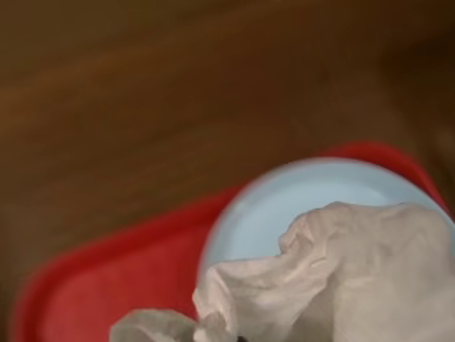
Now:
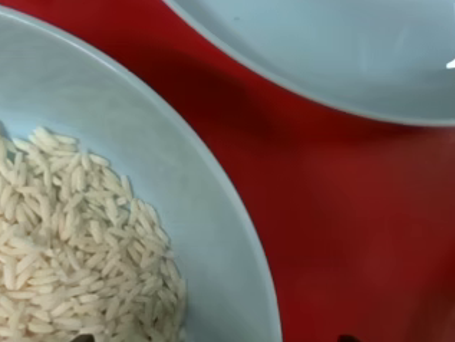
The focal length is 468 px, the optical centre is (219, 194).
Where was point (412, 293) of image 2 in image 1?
out of view
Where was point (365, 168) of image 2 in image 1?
out of view
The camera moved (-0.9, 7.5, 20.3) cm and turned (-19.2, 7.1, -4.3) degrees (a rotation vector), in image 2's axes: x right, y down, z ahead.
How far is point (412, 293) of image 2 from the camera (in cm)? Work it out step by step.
Match in image 1: out of view, so can't triangulate
Estimated depth ~ 13.2 cm
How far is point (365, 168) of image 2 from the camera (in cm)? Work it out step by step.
Match in image 1: out of view, so can't triangulate
Estimated depth ~ 12.9 cm
